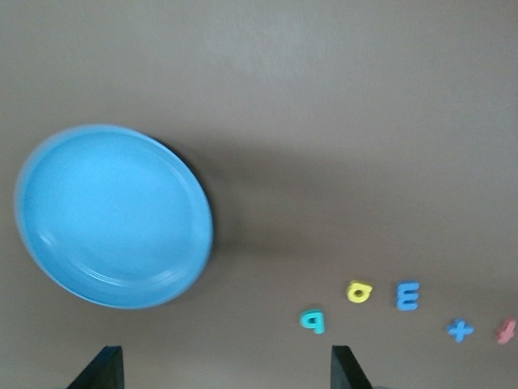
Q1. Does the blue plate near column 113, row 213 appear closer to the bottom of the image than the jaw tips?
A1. No.

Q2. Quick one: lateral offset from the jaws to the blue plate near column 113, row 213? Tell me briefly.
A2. For the blue plate: 13.7 cm to the left.

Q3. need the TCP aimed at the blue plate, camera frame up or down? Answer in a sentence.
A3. It has to go up to point at the blue plate.

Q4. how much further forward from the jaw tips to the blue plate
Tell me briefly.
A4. Something like 21.9 cm.

